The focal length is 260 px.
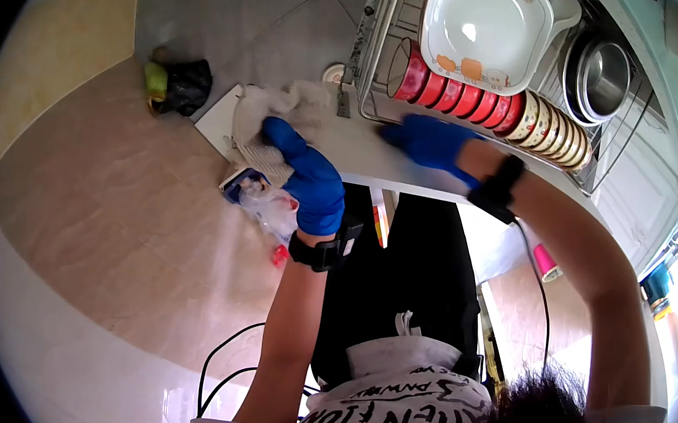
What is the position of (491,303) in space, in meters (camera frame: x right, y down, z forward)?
(1.302, 0.806, 1.822)

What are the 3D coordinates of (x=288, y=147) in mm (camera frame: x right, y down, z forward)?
(-39, -49, 190)

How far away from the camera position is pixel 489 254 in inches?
69.62

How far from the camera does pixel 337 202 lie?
0.248 meters

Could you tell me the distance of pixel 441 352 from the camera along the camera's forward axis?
1.000ft

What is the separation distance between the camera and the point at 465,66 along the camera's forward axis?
11.23 inches

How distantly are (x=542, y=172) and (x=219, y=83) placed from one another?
1084 millimetres

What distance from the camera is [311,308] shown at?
0.919 ft

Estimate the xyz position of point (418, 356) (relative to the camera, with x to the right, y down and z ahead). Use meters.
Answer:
(0.105, 0.199, 0.296)

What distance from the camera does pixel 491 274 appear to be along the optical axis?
1874mm

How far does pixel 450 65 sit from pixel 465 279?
0.355 m

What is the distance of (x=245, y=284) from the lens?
0.889 metres

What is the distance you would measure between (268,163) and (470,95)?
1.194 ft

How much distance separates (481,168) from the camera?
0.216 metres

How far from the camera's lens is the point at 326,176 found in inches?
8.54

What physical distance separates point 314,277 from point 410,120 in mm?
227

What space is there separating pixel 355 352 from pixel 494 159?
30.0cm
